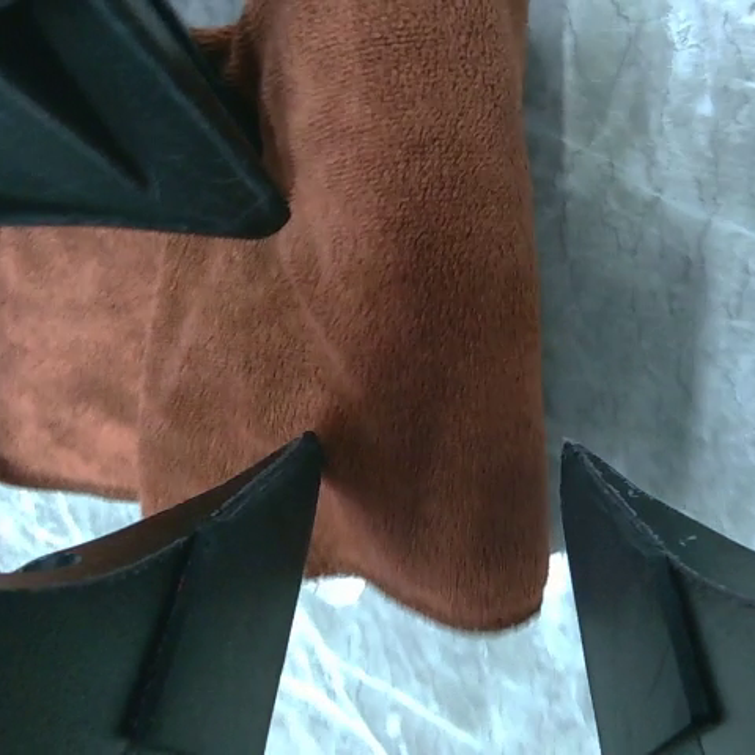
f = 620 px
Measured along the approach axis, the fingertips are short of the rust-brown towel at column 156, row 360 by 3cm.
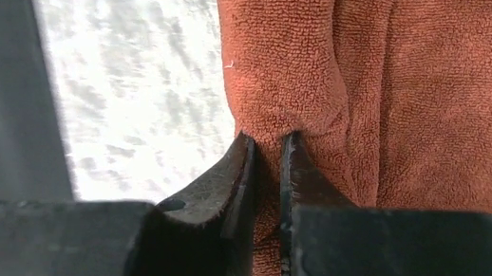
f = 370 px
Measured along the approach axis, the fingertips are short of the brown cloth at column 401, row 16 by 3cm.
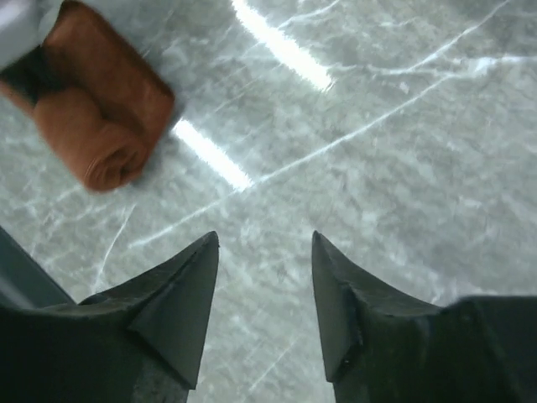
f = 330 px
Measured along the approach axis, the fingertips are short of the brown cloth at column 103, row 125 by 14cm.
